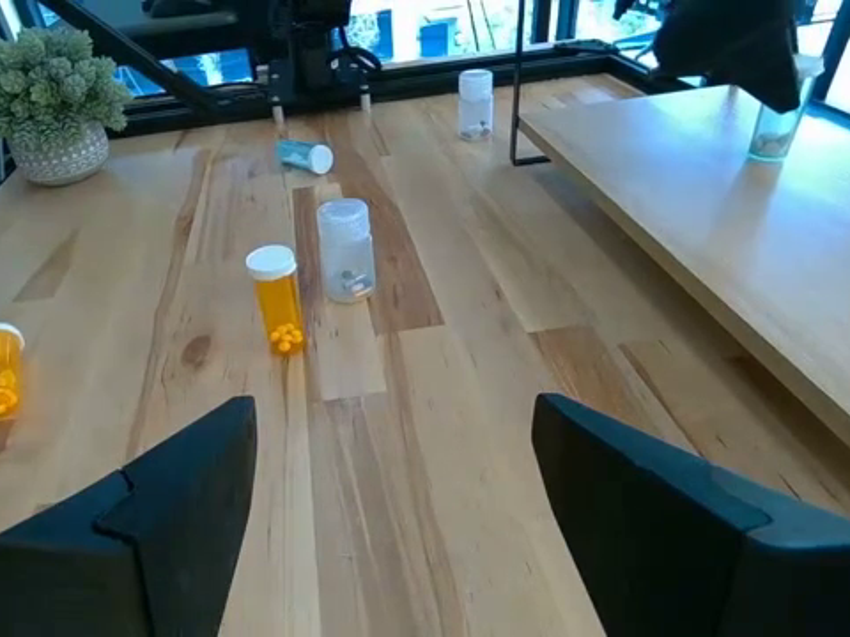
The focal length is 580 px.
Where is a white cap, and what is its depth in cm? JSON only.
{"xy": [270, 262], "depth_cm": 31.1}
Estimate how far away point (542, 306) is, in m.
0.358
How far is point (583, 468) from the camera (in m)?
0.087
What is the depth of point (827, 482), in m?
0.243
